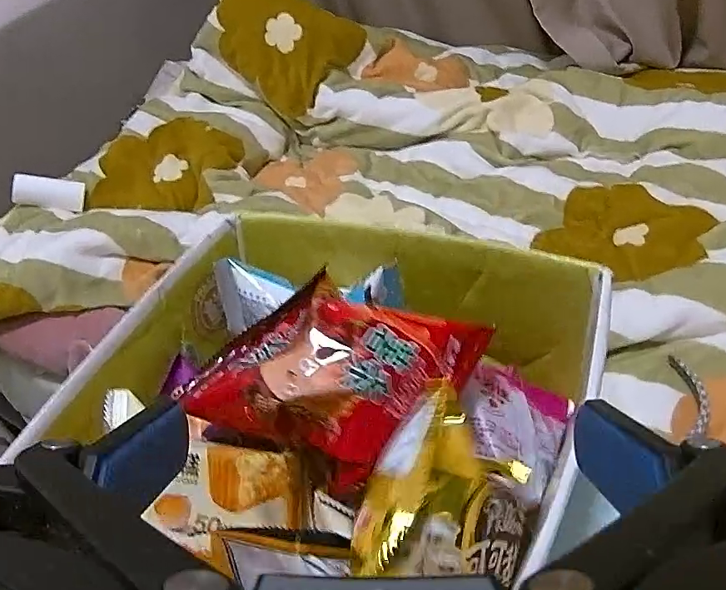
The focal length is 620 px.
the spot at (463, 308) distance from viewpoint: 37cm
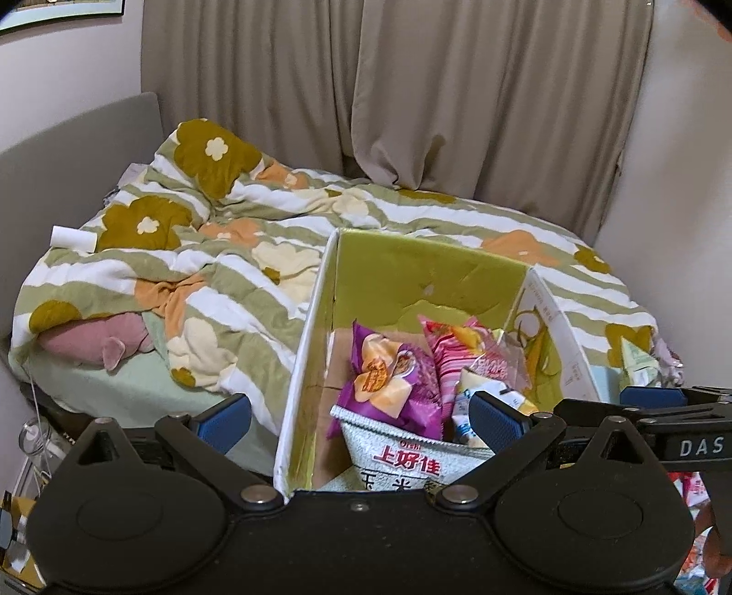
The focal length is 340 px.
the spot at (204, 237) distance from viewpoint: 79cm
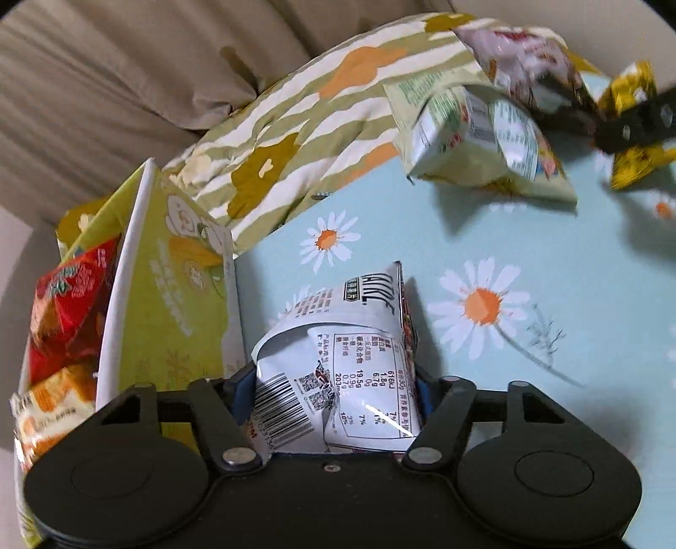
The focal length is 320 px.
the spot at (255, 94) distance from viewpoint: 102cm
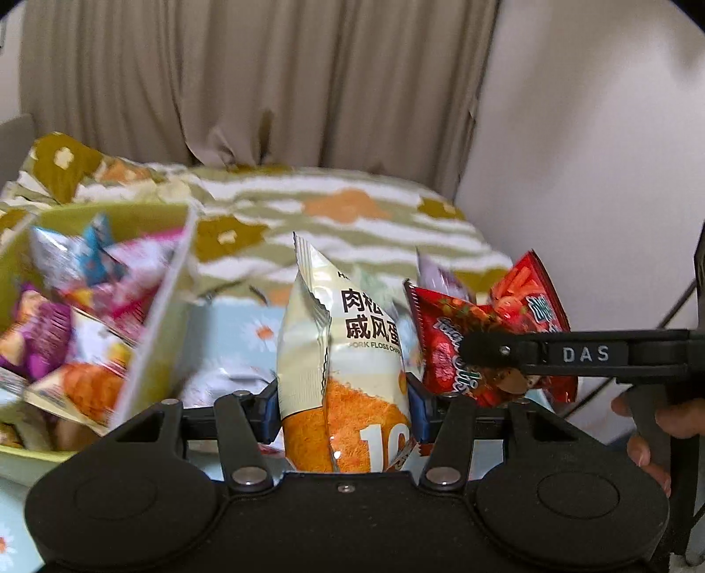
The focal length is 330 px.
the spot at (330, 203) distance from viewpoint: 101cm
